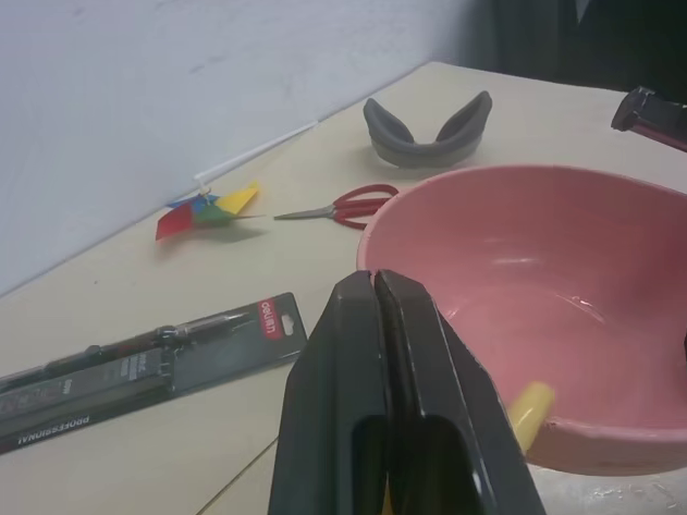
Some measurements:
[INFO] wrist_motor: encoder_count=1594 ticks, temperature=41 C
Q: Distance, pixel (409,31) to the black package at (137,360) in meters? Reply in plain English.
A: The actual distance between pixel (409,31) and the black package at (137,360) is close to 0.720 m.
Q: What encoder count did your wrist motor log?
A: 1594 ticks
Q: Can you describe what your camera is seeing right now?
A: My dark gripper fingers are in front of a pink bowl on a pale table, with red-handled scissors, a colorful pinwheel, a gray curved object and a packaged Deli tool nearby.
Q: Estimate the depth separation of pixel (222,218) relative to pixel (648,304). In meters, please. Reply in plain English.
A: From the viewpoint, pixel (222,218) is farther than pixel (648,304) by approximately 0.279 m.
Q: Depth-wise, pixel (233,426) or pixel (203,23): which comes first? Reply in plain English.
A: Between pixel (233,426) and pixel (203,23), the one that comes first in depth is pixel (233,426).
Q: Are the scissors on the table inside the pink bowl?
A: No, they're outside it.
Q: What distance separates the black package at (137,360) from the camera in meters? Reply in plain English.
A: From the lens, the black package at (137,360) is about 0.318 m away.
